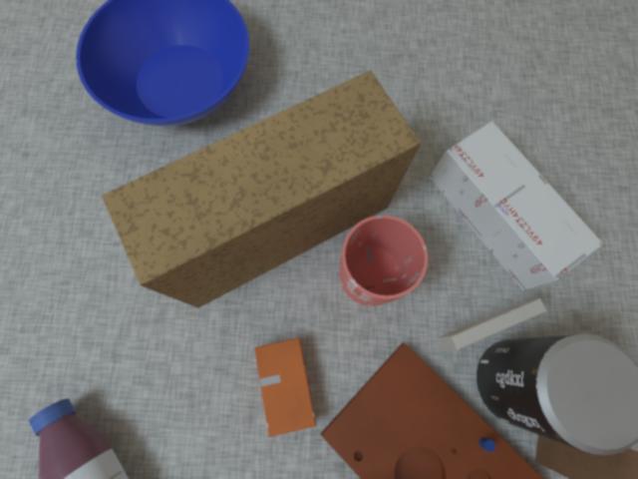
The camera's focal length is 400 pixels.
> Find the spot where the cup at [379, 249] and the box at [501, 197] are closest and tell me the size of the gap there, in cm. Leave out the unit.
7.9
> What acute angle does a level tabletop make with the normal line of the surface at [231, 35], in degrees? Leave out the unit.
33
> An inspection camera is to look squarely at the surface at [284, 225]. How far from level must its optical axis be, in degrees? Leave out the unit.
0
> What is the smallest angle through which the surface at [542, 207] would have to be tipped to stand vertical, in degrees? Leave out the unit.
90
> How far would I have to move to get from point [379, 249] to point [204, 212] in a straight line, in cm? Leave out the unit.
18.7
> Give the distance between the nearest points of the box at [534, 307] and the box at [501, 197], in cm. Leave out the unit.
1.5
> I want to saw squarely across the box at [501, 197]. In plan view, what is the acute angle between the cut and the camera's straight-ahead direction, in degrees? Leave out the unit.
55
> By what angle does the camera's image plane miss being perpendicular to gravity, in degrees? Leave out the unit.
16
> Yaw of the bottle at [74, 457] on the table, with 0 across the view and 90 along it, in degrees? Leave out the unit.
54
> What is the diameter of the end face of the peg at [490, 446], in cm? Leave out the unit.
0.9
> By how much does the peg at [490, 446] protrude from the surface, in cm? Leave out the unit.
1.1
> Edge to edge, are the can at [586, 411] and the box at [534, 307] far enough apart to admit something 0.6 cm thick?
Yes
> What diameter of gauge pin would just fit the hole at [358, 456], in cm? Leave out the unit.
0.8
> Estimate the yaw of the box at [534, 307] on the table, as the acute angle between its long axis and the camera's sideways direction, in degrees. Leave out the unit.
22
